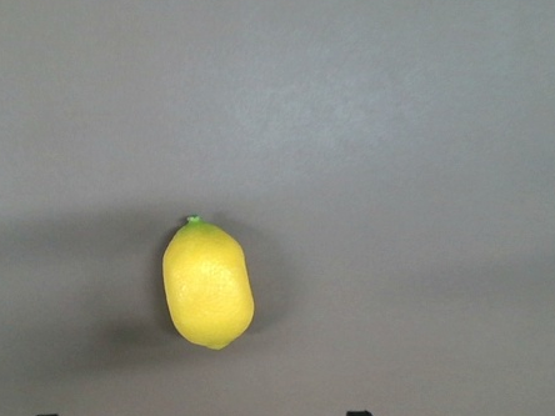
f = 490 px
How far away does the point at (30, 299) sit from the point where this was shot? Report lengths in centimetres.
Depth: 34.6 centimetres.
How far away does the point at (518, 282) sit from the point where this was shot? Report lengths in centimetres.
Depth: 38.4 centimetres.
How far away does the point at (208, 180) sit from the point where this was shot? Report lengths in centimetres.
Depth: 35.1 centimetres.
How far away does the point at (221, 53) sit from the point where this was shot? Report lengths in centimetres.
Depth: 34.4 centimetres.
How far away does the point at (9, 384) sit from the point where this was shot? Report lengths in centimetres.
Depth: 35.0 centimetres.
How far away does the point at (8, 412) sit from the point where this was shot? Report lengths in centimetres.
Depth: 35.2 centimetres.
